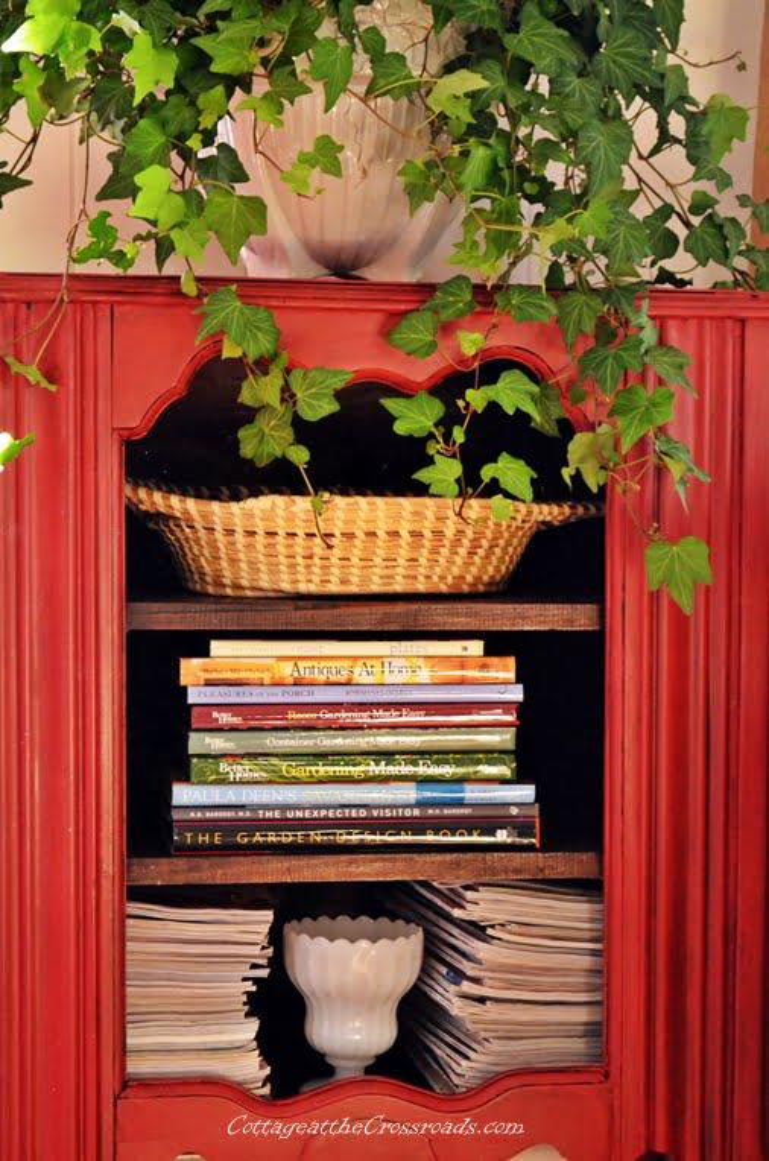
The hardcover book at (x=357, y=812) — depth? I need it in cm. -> Roughly 163.5 centimeters from the viewpoint.
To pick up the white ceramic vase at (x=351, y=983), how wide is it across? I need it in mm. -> Maybe 128 millimeters.
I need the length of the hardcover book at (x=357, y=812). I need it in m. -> Looks like 0.293 meters.
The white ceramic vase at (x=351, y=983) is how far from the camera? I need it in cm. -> Depth: 166.2 centimeters.
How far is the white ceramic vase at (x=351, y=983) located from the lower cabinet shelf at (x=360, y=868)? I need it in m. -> ~0.111 meters
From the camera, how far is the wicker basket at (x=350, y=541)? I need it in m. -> Depth: 1.641 meters.
